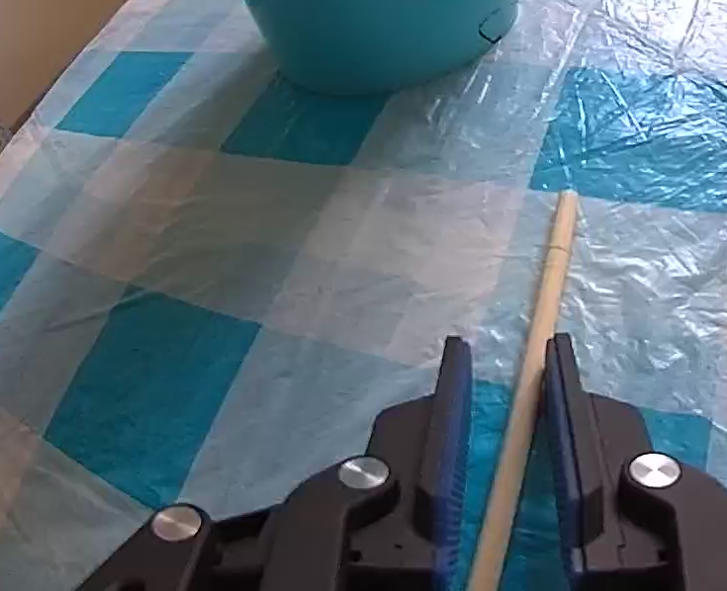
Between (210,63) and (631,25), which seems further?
(210,63)

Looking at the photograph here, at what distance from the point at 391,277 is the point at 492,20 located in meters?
0.099

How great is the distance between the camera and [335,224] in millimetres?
170

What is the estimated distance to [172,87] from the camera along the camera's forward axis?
0.241 metres

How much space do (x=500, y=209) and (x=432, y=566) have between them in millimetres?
106

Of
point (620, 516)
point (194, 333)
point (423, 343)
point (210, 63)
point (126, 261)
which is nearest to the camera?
point (620, 516)

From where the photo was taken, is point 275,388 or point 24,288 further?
point 24,288

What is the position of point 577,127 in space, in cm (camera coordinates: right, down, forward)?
(6.1, -4.8, 16.3)

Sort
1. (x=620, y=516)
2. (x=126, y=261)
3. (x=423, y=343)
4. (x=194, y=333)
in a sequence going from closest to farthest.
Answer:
(x=620, y=516) < (x=423, y=343) < (x=194, y=333) < (x=126, y=261)

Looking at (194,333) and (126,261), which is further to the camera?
(126,261)

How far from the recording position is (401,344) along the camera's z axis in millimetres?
143

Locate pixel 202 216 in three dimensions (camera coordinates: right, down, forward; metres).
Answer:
(-0.052, -0.023, 0.189)

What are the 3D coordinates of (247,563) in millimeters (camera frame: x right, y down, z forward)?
(-17, 37, 77)

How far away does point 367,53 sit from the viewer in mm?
183

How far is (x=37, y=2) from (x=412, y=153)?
1186 millimetres

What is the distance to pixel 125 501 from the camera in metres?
0.140

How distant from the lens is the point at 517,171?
16.1cm

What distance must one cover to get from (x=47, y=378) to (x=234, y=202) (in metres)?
0.083

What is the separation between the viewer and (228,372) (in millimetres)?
153

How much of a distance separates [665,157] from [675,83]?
0.034 m

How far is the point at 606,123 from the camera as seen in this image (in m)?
0.161

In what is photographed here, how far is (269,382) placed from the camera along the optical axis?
147mm

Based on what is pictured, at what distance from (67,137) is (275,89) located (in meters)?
0.107
